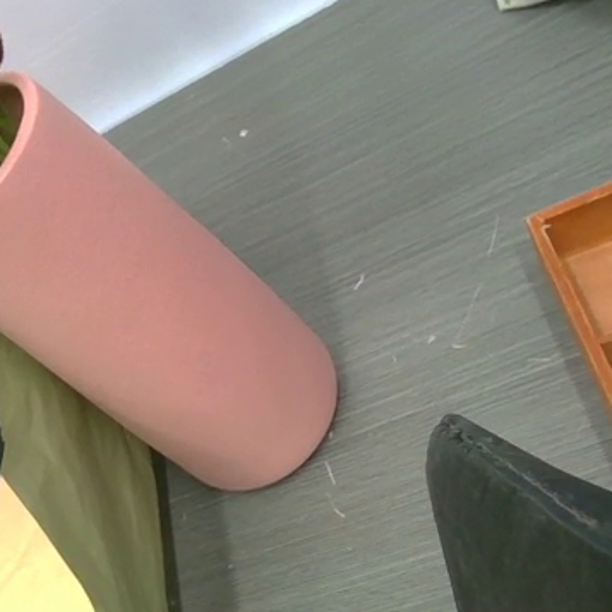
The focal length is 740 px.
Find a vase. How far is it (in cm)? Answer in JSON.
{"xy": [72, 254], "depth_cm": 30.3}
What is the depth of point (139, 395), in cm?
37.1
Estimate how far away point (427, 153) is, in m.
0.537
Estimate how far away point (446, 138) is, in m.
0.535
